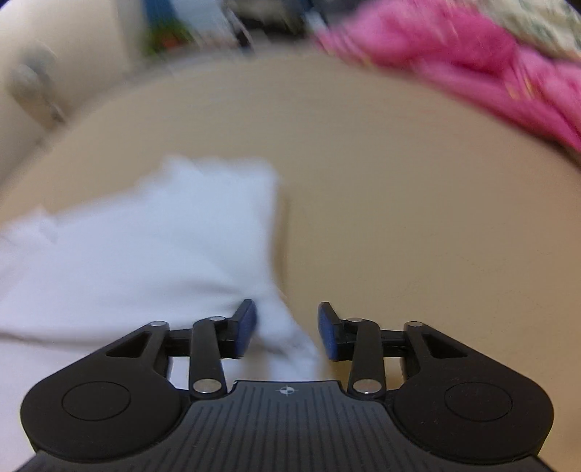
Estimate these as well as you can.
[INFO] the spot at (200, 207) → the spot at (267, 224) length (centimetres): 6.1
[INFO] estimated depth of the spot at (464, 220) (centimetres): 22.2
[INFO] further back: the spot at (200, 207) or the spot at (127, 133): spot at (127, 133)
[INFO] the spot at (131, 215) camera range (centimetres): 22.6
[INFO] depth at the spot at (267, 224) (centimetres): 19.8
